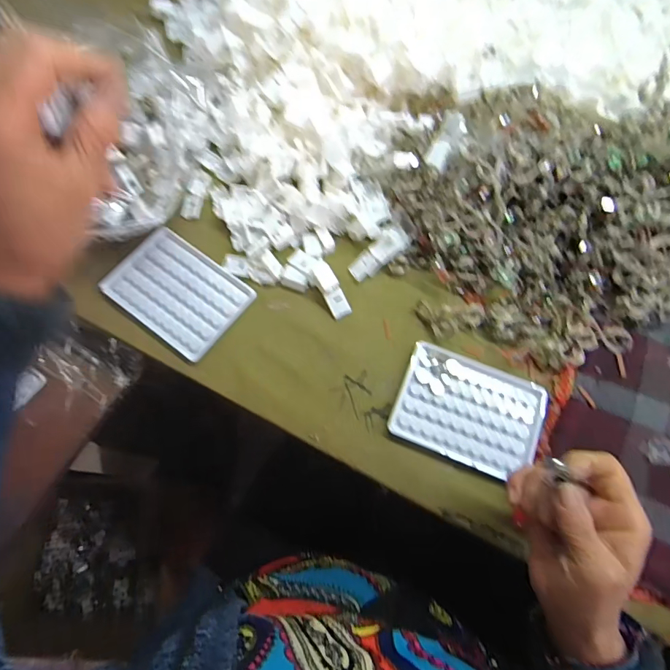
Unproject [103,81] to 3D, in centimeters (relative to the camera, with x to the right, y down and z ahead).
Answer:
(-11.7, -12.8, 21.7)

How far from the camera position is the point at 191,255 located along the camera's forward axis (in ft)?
1.490

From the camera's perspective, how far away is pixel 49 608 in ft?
2.961

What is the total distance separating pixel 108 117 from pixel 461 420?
354 mm

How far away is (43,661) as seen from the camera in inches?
33.15

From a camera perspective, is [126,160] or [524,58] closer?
[126,160]

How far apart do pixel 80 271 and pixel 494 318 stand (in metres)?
0.415

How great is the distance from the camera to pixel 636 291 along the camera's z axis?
0.413 metres

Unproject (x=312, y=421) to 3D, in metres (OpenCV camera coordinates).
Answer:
(-0.021, 0.081, 0.406)

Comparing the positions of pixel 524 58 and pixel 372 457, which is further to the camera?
pixel 524 58

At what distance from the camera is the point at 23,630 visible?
879 millimetres

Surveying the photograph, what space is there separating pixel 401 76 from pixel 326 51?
0.265ft

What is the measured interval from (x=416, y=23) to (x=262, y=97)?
0.170 m

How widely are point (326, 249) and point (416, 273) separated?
99 millimetres

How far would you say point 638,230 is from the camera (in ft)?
1.326

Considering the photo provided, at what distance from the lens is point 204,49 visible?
484 millimetres

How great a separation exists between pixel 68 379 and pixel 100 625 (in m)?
0.766

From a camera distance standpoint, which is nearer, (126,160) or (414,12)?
(126,160)

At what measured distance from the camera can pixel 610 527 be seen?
0.282 metres

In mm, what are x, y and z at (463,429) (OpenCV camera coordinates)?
(119, 88, 402)

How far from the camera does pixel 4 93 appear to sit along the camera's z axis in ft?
0.605
